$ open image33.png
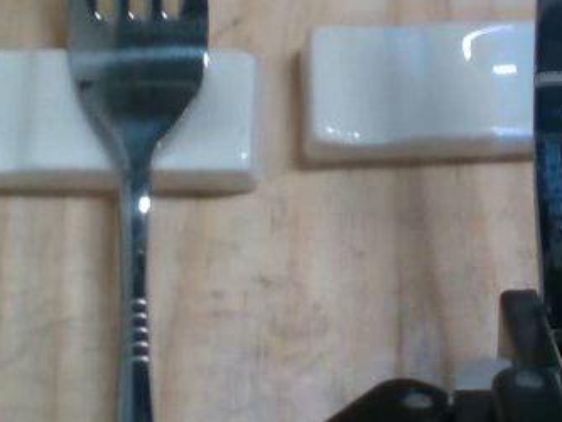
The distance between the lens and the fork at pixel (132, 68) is 24.2 centimetres.
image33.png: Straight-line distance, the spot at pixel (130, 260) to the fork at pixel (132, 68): 4.5 centimetres.
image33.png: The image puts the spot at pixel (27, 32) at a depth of 27.0 centimetres.
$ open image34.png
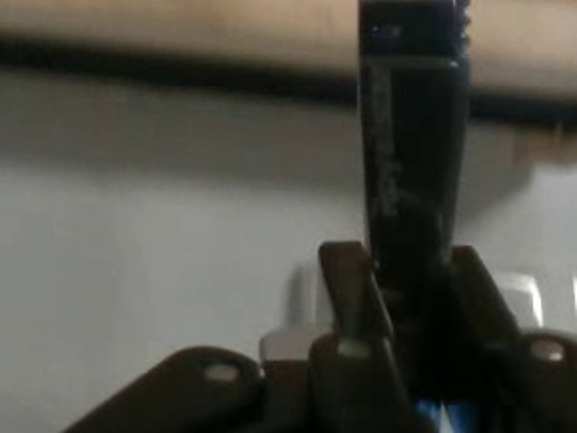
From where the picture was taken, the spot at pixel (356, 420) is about 12.1 centimetres away.
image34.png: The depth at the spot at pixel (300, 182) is 37.4 centimetres.
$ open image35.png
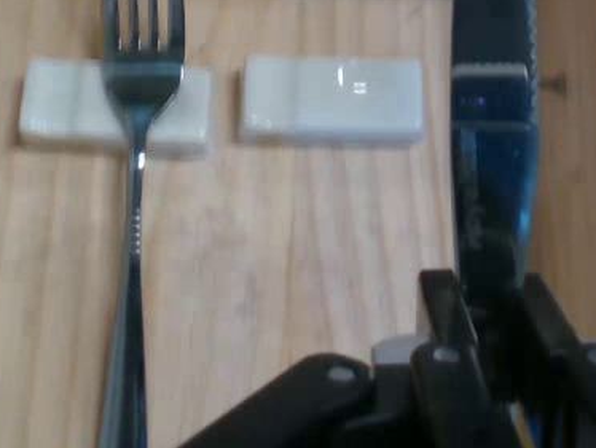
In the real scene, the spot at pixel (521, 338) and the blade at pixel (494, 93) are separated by 4.3 centimetres, point to point.
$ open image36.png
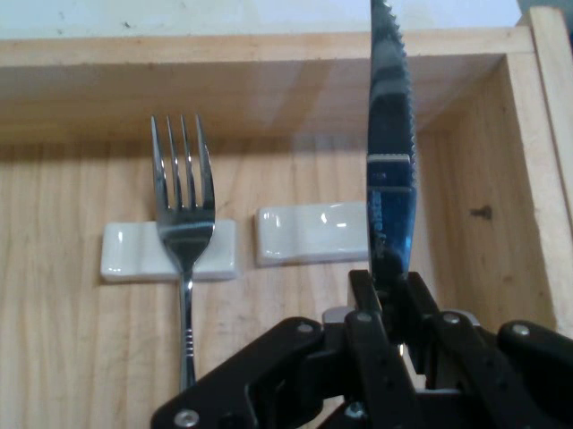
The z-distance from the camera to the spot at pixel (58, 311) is 30.8 centimetres.
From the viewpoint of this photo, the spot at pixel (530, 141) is 25.0 centimetres away.
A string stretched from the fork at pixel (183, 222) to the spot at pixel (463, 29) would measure 17.5 centimetres.
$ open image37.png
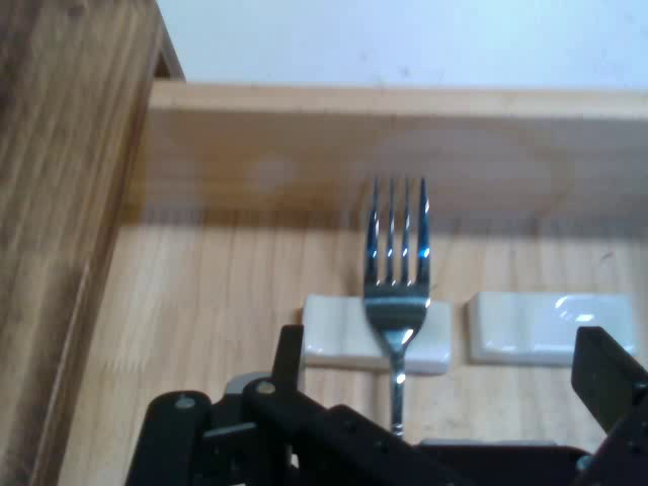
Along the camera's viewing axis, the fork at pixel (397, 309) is 29.7 centimetres out.
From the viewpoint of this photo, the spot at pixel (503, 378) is 30.5 centimetres away.
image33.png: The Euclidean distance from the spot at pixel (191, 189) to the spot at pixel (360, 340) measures 5.6 centimetres.
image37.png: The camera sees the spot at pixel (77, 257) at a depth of 22.5 centimetres.
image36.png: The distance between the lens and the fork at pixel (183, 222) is 30.0 centimetres.
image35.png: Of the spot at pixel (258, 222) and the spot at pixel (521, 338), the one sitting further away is the spot at pixel (258, 222).
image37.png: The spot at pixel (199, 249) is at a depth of 34.3 centimetres.
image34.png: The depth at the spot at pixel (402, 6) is 16.6 centimetres.
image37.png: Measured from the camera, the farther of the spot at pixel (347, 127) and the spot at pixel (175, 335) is the spot at pixel (175, 335).
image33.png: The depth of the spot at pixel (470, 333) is 25.2 centimetres.
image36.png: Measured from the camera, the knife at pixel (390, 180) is 17.2 centimetres away.
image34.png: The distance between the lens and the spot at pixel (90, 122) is 36.6 centimetres.
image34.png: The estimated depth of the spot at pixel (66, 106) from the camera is 36.6 centimetres.
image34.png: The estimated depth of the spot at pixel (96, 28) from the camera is 28.0 centimetres.
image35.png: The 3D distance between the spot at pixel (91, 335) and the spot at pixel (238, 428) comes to 26.8 centimetres.
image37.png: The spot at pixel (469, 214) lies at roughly 34.2 centimetres from the camera.
